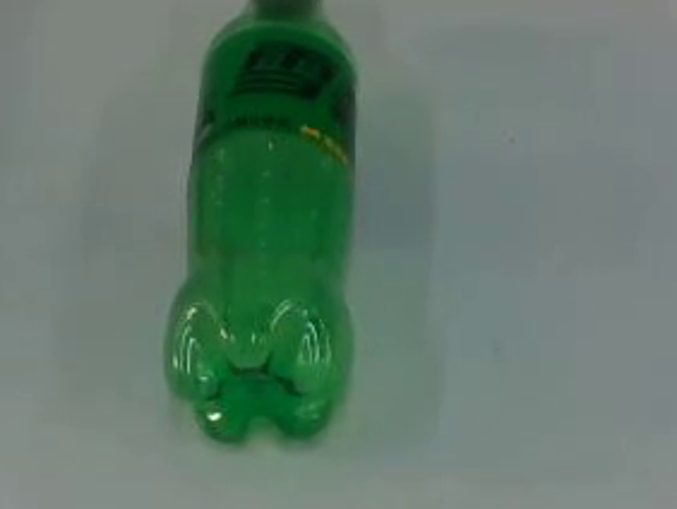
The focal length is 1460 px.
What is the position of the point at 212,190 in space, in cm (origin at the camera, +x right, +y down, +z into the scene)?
(-4.3, -2.2, 50.0)

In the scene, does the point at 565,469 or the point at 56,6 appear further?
the point at 56,6

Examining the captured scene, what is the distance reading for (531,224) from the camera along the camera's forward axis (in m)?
0.56

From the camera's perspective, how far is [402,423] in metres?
0.49

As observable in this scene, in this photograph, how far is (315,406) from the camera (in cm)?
46.4

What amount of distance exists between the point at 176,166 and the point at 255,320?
146 mm

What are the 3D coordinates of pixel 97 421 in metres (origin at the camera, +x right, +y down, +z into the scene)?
(-0.082, 0.057, 0.492)

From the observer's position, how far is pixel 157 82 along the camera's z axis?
0.62m

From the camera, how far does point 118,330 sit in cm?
52.2

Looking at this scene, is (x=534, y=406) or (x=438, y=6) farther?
(x=438, y=6)

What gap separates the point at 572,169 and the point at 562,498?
159mm

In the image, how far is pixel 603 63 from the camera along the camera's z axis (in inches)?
24.76

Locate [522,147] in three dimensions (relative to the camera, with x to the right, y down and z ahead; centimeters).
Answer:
(7.2, -4.1, 59.1)

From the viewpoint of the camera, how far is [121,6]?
66.3 cm

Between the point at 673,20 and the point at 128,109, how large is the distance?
234 mm

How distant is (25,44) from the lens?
25.36 inches

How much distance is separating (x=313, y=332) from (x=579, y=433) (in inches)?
3.85

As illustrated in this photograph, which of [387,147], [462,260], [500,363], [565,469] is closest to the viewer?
[565,469]

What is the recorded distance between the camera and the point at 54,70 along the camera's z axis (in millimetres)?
630

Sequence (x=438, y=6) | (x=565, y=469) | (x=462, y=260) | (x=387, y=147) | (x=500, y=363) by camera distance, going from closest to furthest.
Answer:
(x=565, y=469)
(x=500, y=363)
(x=462, y=260)
(x=387, y=147)
(x=438, y=6)

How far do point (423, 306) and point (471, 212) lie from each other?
0.175 ft

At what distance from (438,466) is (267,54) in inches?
6.44

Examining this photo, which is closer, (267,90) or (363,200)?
(267,90)
